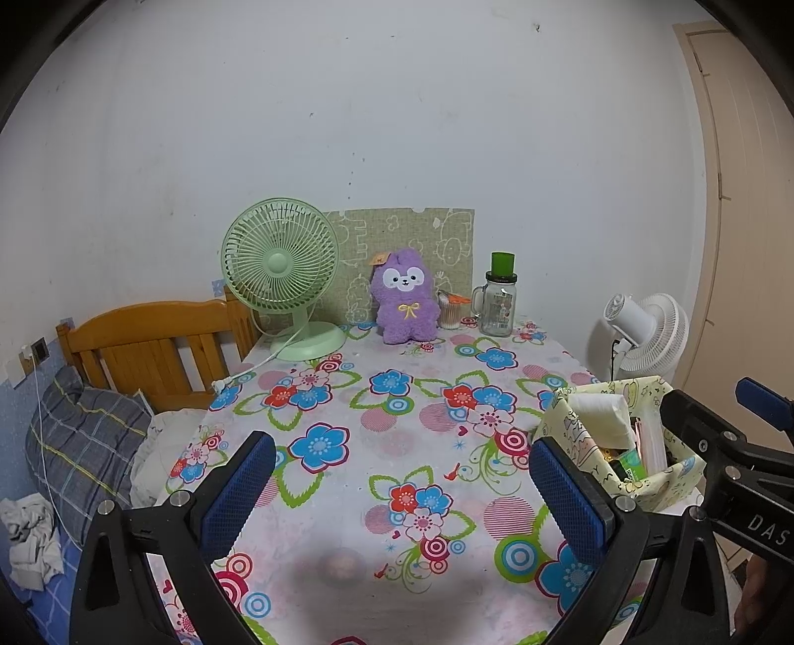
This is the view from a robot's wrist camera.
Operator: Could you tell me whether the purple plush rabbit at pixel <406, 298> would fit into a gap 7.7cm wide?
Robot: Nope.
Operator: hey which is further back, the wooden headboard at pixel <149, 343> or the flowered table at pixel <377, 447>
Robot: wooden headboard
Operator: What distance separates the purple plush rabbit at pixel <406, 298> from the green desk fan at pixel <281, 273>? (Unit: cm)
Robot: 27.2
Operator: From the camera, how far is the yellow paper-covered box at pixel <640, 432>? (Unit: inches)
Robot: 10.8
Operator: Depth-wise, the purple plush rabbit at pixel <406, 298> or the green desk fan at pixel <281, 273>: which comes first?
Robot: green desk fan
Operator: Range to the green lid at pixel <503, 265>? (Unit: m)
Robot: 0.624
